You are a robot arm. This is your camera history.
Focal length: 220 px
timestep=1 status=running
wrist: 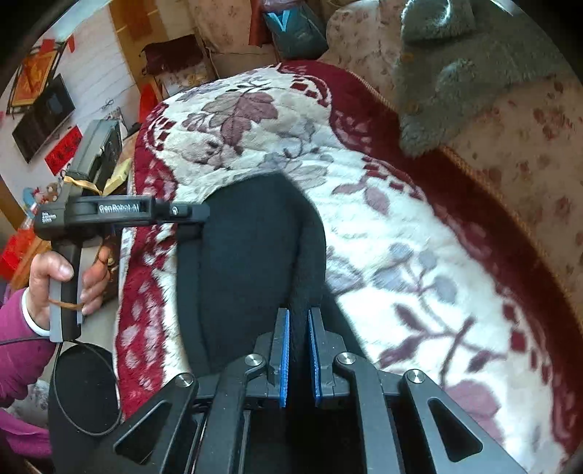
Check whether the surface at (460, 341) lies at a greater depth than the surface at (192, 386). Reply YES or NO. YES
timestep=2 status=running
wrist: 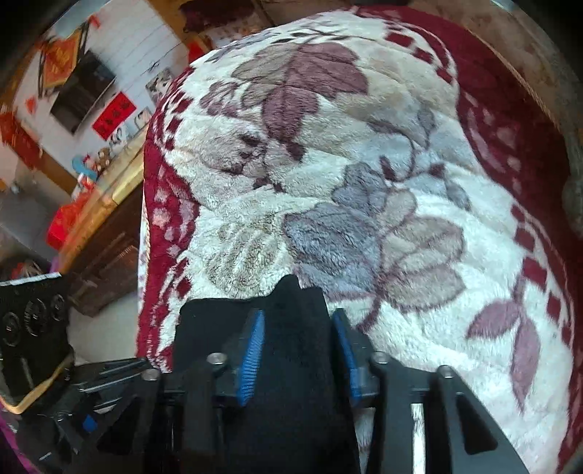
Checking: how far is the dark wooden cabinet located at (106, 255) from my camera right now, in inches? 23.9
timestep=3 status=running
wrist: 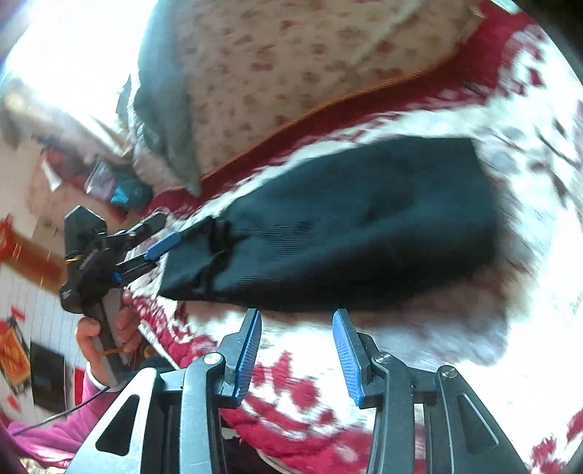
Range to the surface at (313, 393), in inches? 6.0
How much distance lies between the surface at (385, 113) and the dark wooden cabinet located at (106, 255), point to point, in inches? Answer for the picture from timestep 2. 35.1
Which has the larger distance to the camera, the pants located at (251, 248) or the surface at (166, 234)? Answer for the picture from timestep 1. surface at (166, 234)
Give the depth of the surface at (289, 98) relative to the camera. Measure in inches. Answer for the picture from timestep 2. 6.8
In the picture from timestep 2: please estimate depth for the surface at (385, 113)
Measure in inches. 6.4
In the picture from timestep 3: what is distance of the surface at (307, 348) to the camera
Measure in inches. 7.0
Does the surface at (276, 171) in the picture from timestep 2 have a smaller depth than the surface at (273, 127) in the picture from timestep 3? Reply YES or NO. YES
